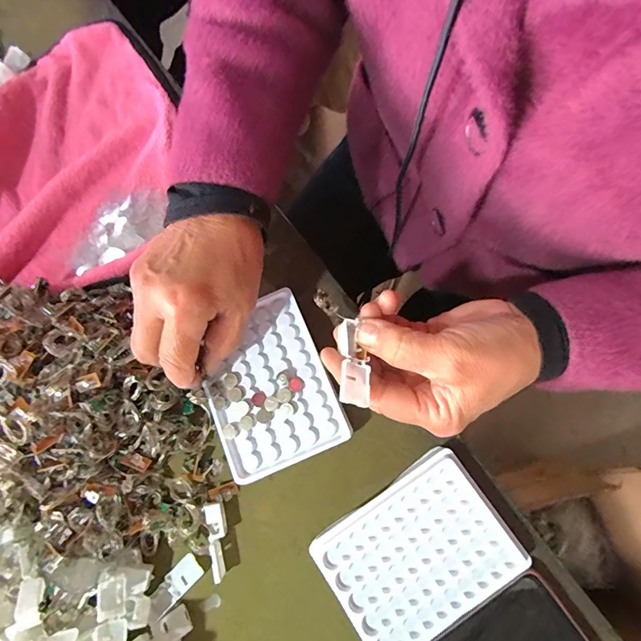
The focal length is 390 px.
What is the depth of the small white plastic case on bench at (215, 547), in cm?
30.3
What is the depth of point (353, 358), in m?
0.243
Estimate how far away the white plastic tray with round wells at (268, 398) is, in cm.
31.1
